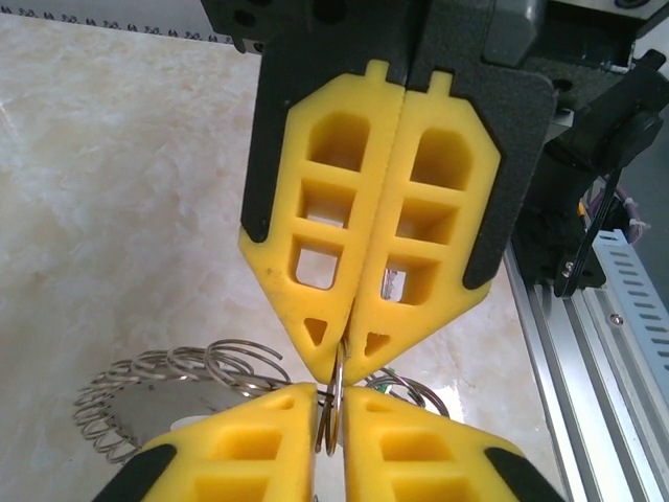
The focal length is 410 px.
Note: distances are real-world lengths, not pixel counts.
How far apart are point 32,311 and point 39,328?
16 mm

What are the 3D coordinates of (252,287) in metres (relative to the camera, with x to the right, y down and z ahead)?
(-0.056, 0.024, 0.307)

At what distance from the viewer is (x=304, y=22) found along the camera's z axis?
75 mm

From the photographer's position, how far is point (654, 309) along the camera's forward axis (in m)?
0.335

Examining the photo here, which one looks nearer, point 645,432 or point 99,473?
point 99,473

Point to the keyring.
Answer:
(156, 388)

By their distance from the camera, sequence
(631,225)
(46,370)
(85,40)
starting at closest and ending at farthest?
(46,370)
(631,225)
(85,40)

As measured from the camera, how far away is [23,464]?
0.221 metres

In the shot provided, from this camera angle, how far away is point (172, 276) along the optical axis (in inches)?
12.03

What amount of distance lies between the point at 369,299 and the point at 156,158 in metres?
0.357

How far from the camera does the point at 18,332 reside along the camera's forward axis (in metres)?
0.266

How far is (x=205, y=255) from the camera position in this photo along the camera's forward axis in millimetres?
321

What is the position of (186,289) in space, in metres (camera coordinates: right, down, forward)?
(-0.103, 0.025, 0.300)

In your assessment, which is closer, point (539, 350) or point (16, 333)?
point (16, 333)

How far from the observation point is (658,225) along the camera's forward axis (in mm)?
405

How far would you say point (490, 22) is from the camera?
7.1 centimetres

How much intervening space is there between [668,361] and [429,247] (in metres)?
0.334

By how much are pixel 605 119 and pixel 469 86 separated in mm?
279
